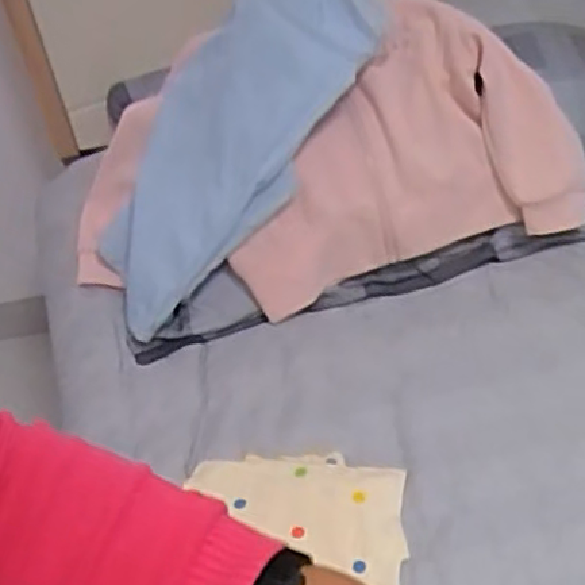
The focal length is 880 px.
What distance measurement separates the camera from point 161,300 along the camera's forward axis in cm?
104.4

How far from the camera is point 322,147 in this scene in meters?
1.042

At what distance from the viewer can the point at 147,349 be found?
1066 millimetres

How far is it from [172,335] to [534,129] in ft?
1.612

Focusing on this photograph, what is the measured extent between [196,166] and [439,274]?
1.061 ft

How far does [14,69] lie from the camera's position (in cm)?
127.1

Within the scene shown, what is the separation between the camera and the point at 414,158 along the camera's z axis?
1057 mm

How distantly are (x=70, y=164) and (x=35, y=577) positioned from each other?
1.098 metres

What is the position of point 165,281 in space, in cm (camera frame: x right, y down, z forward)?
(-15.3, -1.2, 106.8)

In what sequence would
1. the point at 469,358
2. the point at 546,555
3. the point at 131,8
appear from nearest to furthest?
the point at 546,555 < the point at 469,358 < the point at 131,8

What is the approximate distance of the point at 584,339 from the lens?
97.8cm

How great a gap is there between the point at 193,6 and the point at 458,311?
54.1 centimetres

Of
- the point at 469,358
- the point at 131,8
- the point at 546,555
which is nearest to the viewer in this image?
the point at 546,555

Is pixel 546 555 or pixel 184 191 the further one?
pixel 184 191

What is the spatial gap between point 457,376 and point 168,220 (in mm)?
388

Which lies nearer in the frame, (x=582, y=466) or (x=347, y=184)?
(x=582, y=466)

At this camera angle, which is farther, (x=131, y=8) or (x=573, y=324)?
(x=131, y=8)

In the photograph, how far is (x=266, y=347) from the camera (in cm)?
103.3

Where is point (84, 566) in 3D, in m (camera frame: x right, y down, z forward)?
(-0.092, 0.122, 0.385)

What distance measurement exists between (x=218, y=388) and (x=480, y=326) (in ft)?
1.023

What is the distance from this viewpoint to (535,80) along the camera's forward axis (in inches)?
41.09

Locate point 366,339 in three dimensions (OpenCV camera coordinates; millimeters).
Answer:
(86, 55, 1017)

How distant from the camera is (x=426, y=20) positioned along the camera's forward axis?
104.6 cm
